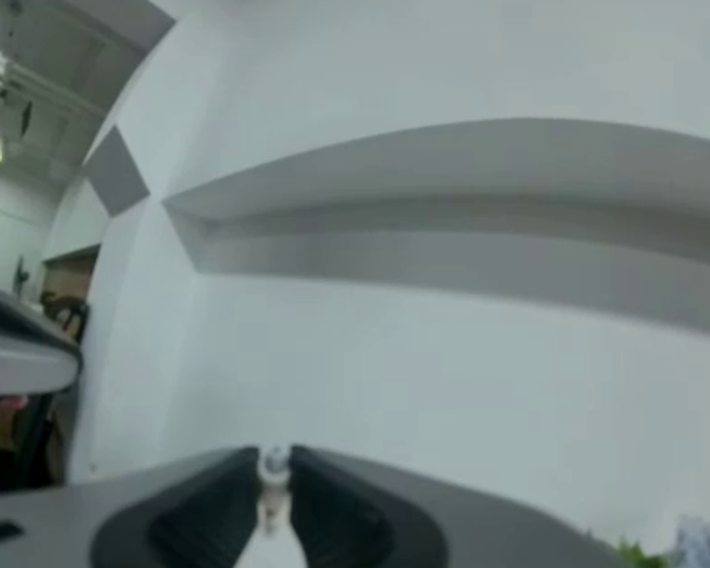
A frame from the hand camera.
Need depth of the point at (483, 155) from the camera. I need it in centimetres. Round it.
32 cm
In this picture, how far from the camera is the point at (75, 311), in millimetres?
528 mm
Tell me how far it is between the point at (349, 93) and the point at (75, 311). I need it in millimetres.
888 mm
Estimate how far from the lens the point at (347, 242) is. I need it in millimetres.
484 mm
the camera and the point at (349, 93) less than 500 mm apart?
yes
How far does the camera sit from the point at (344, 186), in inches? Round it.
17 in
